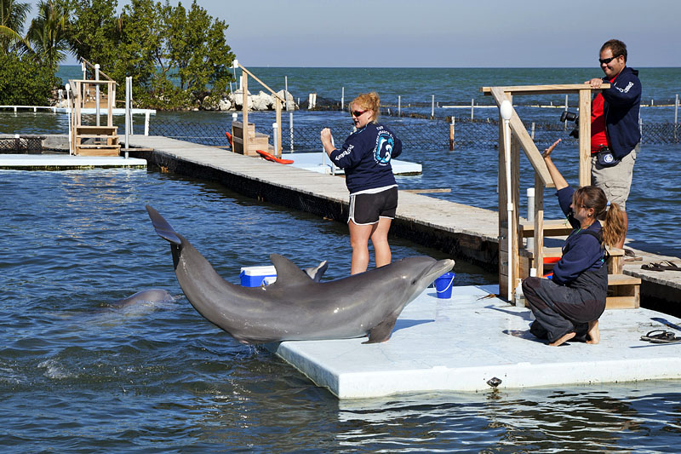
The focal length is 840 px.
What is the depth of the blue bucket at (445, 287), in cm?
893.8
